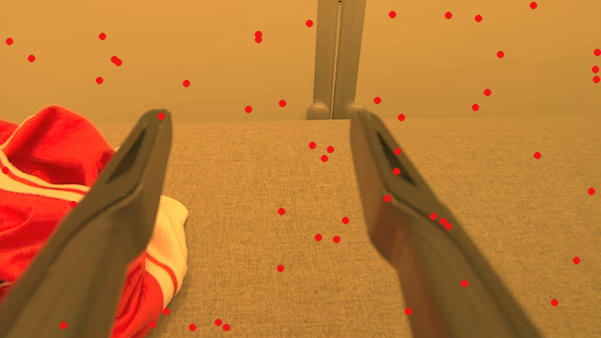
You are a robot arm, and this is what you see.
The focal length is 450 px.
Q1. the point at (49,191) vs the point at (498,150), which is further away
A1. point at (498,150)

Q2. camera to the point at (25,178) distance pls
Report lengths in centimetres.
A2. 22.9

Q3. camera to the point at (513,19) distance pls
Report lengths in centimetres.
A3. 72.7

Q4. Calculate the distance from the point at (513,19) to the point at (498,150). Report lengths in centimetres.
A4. 41.4

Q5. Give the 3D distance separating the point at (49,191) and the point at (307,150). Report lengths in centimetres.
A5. 23.2

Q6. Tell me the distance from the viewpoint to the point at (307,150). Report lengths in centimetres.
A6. 40.4

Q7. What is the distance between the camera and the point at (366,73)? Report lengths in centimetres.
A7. 75.7

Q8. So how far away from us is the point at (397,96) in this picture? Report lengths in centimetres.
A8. 78.6

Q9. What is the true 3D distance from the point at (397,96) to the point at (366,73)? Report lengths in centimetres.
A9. 7.2

